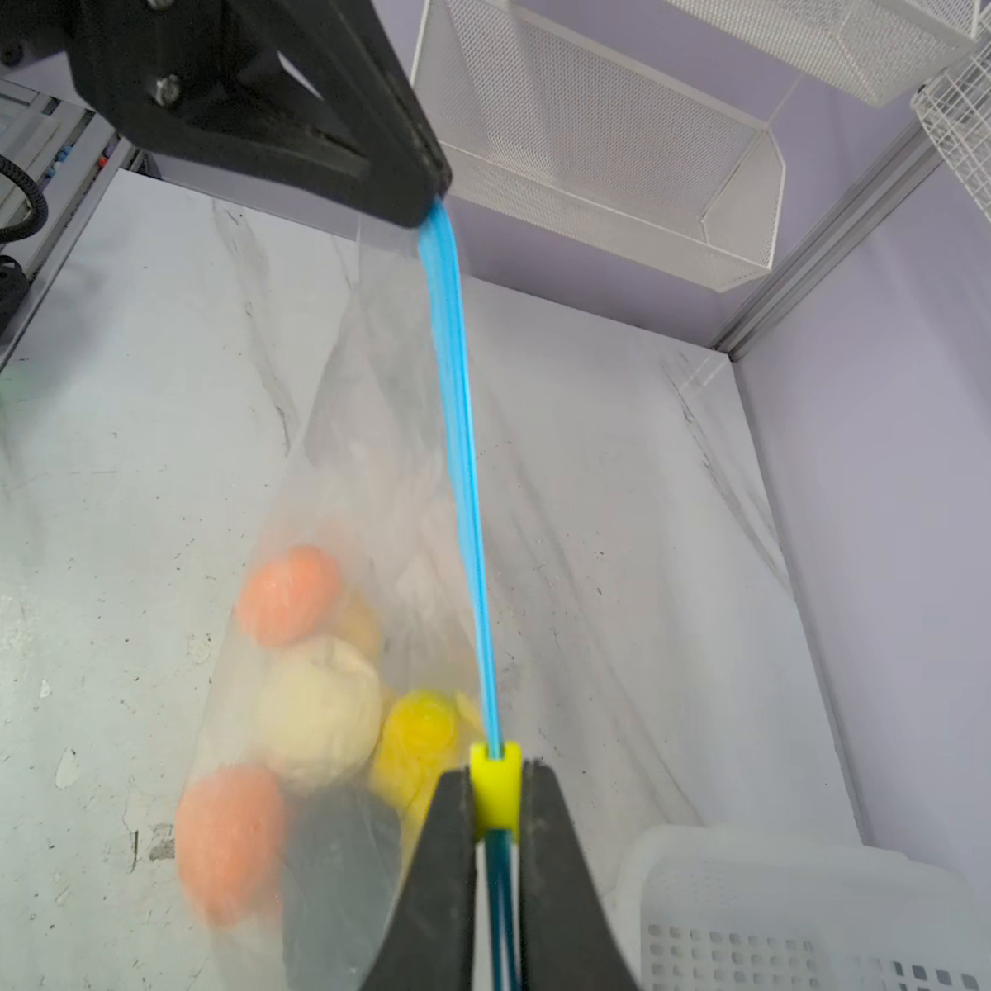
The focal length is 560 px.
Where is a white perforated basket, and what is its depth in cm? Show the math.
Pixel: (585, 146)
Opposite edges: (562, 235), (626, 58)
Size in pixels = √((626 − 562)² + (235 − 58)²) = 188 px
Physical size ≈ 15.9 cm
Depth = focal length × physical size ÷ size in pixels = 560 × 15.9 ÷ 188 = 47.4 cm
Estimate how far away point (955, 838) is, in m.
0.425
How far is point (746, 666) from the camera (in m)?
0.504
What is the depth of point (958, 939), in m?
0.349
